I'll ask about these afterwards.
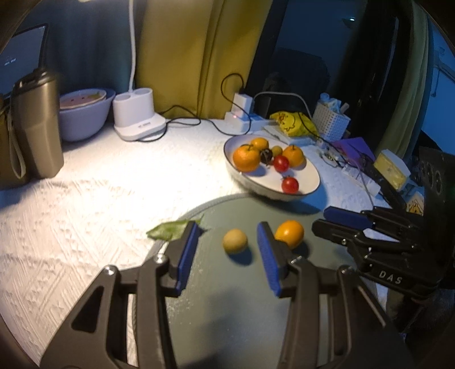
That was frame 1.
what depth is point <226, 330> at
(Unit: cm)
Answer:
11.3 cm.
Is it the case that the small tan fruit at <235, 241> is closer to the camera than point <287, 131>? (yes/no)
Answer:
yes
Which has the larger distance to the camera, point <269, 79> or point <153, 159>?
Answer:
Farther: point <269, 79>
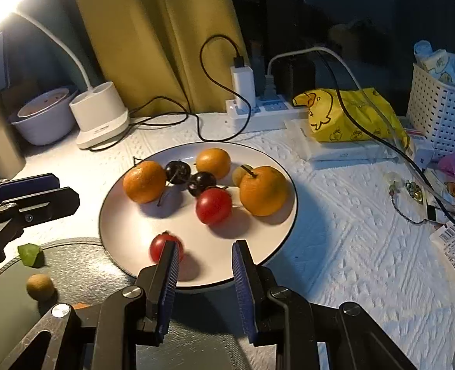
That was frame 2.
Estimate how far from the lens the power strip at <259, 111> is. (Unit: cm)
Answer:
Depth: 32.7 cm.
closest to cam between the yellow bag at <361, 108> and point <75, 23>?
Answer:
It looks like the yellow bag at <361, 108> is nearer.
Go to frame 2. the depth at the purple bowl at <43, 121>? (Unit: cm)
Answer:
It's 31.6 cm away.
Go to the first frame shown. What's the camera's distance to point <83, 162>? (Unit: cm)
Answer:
It's 21.5 cm away.
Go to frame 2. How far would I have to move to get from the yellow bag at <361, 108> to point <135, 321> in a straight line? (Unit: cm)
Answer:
roughly 29.3 cm
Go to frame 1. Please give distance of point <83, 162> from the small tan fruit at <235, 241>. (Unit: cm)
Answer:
Around 26.5 cm, point to point.
